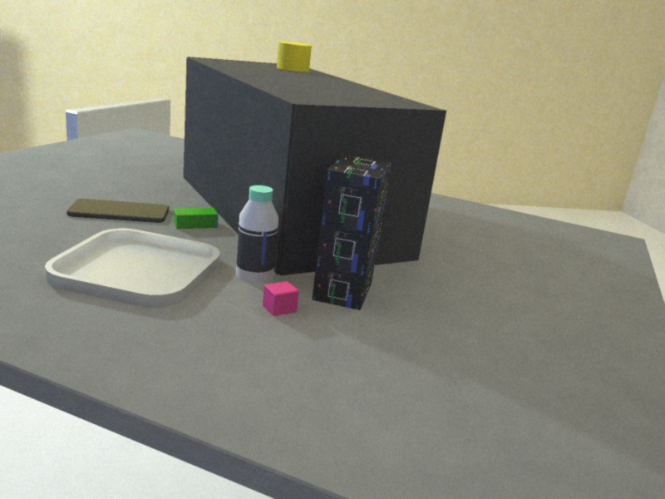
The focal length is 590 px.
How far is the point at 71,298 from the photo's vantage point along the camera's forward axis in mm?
694

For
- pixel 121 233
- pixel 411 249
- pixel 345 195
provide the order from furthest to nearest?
pixel 411 249 > pixel 121 233 > pixel 345 195

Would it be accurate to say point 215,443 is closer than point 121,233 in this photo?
Yes

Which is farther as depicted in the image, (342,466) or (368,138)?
(368,138)

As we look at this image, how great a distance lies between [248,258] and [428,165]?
300 millimetres

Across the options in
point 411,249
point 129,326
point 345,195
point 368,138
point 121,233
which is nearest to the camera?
point 129,326

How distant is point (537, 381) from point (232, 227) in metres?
0.53

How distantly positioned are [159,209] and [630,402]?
0.74 metres

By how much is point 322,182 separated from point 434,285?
0.22m

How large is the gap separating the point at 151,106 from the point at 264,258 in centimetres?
159.2

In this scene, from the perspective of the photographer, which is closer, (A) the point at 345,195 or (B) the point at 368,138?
(A) the point at 345,195

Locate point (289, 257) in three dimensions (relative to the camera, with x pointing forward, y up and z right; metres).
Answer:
(0.818, -0.011, -0.059)

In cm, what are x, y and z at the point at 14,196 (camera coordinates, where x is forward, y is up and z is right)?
(98.5, 8.7, -52.7)

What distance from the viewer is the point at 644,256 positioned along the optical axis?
42.82 inches

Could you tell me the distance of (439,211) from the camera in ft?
3.92

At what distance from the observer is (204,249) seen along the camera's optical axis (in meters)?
0.85

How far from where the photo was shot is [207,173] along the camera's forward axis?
1.06m

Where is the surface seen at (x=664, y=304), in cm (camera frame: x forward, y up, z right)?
(89.0, -8.3, 49.7)

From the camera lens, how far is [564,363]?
691 mm

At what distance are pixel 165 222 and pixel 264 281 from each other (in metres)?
0.26

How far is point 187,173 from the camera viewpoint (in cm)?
117.3

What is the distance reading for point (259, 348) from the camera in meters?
0.65

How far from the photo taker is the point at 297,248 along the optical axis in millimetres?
818
